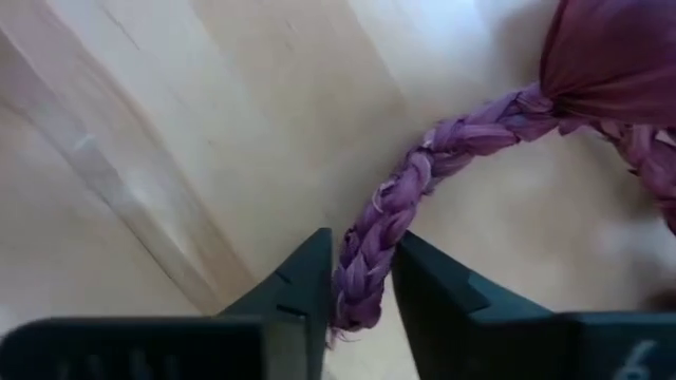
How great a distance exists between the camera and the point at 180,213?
102 millimetres

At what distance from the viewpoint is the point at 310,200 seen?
0.113 meters

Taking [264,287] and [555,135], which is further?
[555,135]

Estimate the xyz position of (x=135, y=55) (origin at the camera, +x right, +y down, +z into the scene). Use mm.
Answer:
(-58, -39, 97)

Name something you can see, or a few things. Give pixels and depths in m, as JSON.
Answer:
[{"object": "purple onion braid", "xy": [396, 201], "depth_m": 0.099}]

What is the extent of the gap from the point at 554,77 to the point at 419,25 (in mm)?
48

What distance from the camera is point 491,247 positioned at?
134mm

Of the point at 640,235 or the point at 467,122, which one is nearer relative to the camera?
the point at 467,122

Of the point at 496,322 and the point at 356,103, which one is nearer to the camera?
the point at 496,322

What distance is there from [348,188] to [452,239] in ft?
0.149

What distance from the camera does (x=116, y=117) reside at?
0.316ft

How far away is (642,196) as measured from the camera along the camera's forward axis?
15.0 cm

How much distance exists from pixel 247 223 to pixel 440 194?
6.9 centimetres

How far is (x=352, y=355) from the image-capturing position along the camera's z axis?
0.394 ft

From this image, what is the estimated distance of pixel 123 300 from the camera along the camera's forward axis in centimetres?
9.9

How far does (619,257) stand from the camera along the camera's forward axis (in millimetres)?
150

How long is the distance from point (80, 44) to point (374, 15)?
0.290ft

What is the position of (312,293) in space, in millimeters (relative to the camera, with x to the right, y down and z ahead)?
(-5, 20, 66)
